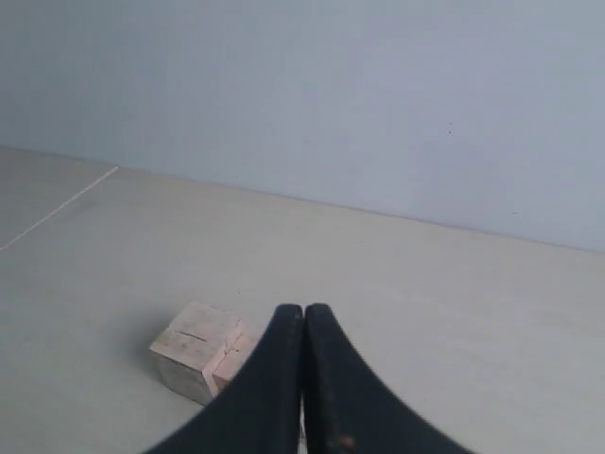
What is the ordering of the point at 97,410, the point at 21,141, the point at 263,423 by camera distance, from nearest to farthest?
the point at 263,423 < the point at 97,410 < the point at 21,141

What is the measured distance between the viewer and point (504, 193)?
645mm

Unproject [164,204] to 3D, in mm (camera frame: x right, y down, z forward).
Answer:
(-261, -9, 891)

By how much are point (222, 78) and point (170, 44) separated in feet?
0.316

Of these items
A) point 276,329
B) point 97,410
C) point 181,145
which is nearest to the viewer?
point 276,329

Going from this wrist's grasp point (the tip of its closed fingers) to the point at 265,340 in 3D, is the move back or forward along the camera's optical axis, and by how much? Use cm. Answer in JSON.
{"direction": "back", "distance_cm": 2.4}

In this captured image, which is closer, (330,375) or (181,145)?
(330,375)

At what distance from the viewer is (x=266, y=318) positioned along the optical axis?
635mm

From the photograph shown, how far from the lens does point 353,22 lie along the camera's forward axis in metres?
0.580

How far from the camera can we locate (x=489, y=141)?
1.978 ft

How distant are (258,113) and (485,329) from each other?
0.454 metres

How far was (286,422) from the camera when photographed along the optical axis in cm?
6.8

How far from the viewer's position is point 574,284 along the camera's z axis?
0.607m

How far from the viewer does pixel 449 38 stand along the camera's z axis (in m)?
0.541

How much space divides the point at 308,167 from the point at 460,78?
291 millimetres

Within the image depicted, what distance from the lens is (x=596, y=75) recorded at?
0.497 metres

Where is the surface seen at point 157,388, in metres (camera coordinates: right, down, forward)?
(-0.175, 0.218, 0.573)

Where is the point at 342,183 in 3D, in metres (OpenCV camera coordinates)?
(0.069, -0.044, 0.769)

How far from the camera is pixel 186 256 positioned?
760 millimetres

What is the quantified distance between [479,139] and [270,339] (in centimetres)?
57.6

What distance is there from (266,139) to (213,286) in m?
0.255

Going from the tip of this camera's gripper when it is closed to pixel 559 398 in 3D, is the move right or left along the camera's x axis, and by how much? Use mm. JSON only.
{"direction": "right", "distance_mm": 271}

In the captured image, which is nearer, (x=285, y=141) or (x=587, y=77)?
(x=587, y=77)

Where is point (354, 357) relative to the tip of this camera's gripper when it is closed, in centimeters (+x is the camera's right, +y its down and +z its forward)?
(1.1, -0.3, -3.1)

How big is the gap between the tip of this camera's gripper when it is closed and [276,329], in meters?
0.021

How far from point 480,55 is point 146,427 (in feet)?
1.873

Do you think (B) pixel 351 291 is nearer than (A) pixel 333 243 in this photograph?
Yes
